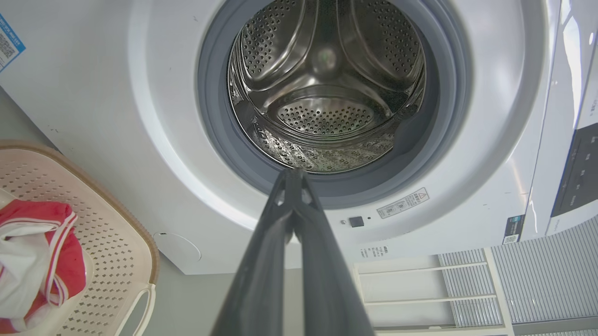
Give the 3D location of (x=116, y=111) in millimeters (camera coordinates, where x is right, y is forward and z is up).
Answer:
(-261, 329, 74)

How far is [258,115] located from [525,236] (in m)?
0.671

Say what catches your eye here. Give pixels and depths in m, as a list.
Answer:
- drum (327, 84): 0.667 m
- basket (117, 224): 0.373 m

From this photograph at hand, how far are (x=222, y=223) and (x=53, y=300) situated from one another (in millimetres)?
261

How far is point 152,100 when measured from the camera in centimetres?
33.2

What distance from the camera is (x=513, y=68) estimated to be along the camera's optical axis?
0.245 metres

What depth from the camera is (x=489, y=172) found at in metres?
0.306

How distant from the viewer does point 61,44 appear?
0.284 m

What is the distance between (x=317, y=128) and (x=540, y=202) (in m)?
0.546

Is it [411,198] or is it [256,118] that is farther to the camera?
[256,118]

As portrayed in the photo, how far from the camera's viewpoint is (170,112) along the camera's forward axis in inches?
13.45

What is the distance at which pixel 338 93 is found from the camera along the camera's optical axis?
2.231 feet

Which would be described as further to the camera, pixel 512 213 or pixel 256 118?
pixel 256 118

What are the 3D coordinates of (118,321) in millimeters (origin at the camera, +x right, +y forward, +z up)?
(-274, 342, -245)

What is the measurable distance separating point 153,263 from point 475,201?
0.528 m

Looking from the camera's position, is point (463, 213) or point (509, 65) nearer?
point (509, 65)

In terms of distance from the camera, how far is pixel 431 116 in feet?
0.994

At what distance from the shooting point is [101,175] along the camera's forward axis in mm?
412
